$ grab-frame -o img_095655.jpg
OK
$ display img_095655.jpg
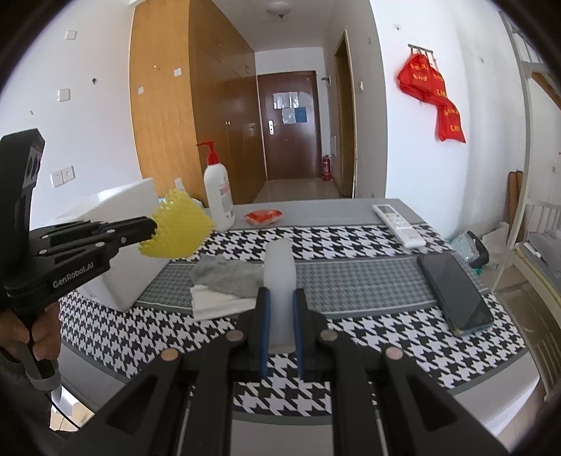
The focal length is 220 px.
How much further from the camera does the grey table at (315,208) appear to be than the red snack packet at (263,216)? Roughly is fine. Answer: 7 centimeters
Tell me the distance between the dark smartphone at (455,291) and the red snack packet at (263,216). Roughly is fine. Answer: 39 centimeters
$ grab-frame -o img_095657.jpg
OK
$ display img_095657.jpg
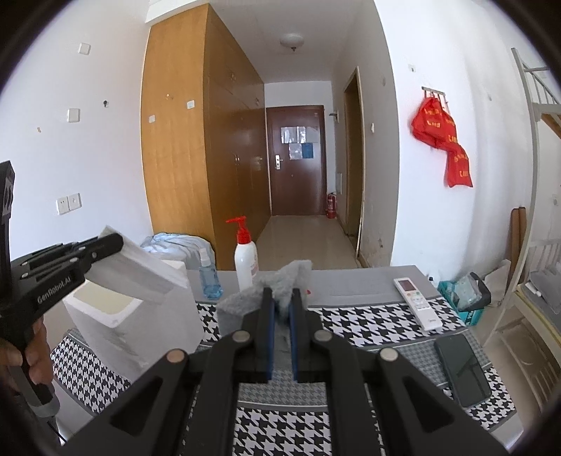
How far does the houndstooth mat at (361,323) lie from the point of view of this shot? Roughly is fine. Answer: 39 centimeters
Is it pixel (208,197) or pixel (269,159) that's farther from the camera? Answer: pixel (269,159)
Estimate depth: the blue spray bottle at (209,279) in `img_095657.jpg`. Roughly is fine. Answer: 48 centimeters
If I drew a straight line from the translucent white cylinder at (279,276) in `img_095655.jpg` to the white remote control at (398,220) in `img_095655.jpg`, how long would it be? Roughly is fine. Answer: 36 centimeters
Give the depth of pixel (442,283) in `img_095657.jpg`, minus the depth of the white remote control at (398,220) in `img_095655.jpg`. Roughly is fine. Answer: 95 centimeters
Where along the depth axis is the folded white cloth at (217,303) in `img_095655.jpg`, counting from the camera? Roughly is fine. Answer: 26 centimeters
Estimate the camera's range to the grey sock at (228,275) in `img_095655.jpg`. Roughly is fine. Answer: 31 centimeters
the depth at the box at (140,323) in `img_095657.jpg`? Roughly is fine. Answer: 21 centimeters
